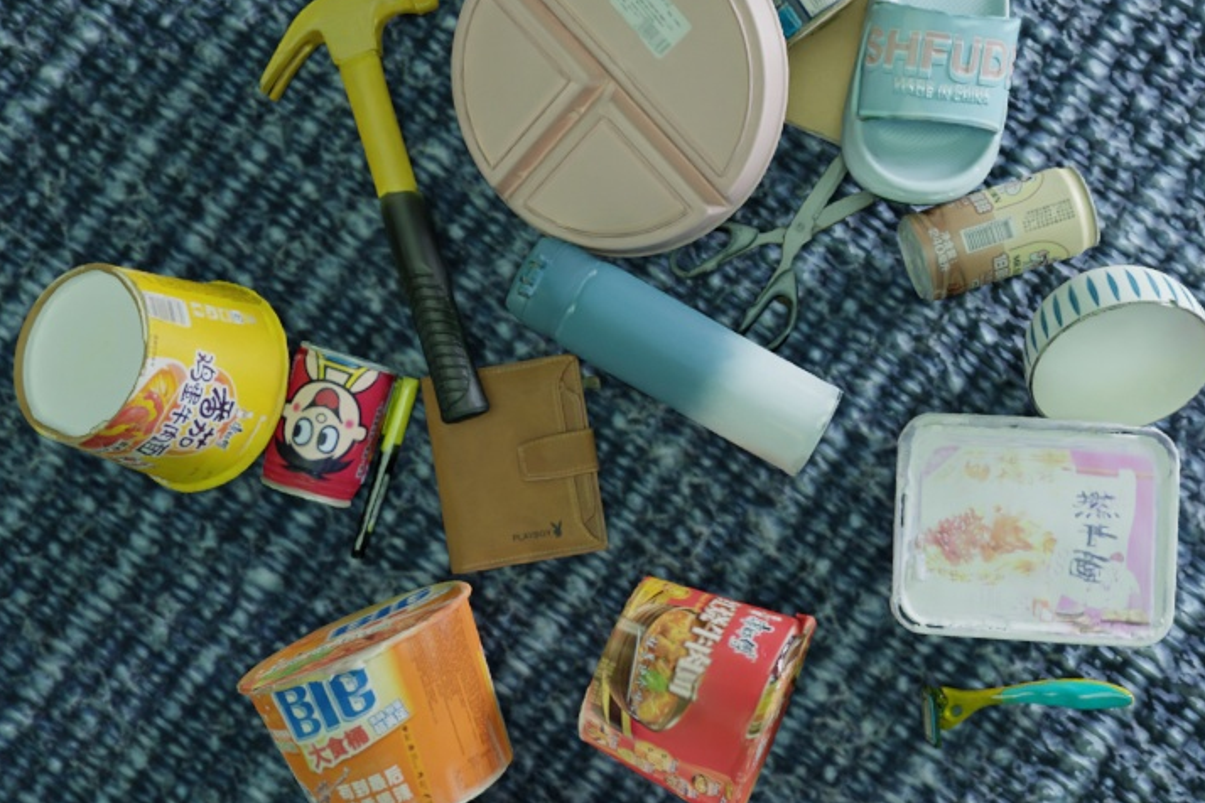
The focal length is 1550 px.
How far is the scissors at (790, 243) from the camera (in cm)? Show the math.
Edges: (737, 327), (874, 196)
Physical size parallel to the image plane ≈ 12.4 cm
Size in the image = √((874 − 737)² + (327 − 196)²) = 190 px
Depth = focal length × physical size ÷ size in the image = 1550 × 12.4 ÷ 190 = 101.2 cm
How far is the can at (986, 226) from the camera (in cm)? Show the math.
Edges: (903, 263), (1093, 202)
Physical size parallel to the image plane ≈ 12.7 cm
Size in the image = √((1093 − 903)² + (263 − 202)²) = 200 px
Depth = focal length × physical size ÷ size in the image = 1550 × 12.7 ÷ 200 = 98.4 cm
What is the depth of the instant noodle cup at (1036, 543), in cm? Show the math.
Edges: (894, 529), (1177, 529)
Physical size parallel to the image plane ≈ 17.9 cm
Size in the image = 1177 − 894 = 283 px
Depth = focal length × physical size ÷ size in the image = 1550 × 17.9 ÷ 283 = 98.0 cm
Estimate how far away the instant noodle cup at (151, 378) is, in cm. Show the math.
Edges: (13, 378), (288, 378)
Physical size parallel to the image plane ≈ 16.9 cm
Size in the image = 288 − 13 = 275 px
Depth = focal length × physical size ÷ size in the image = 1550 × 16.9 ÷ 275 = 95.3 cm
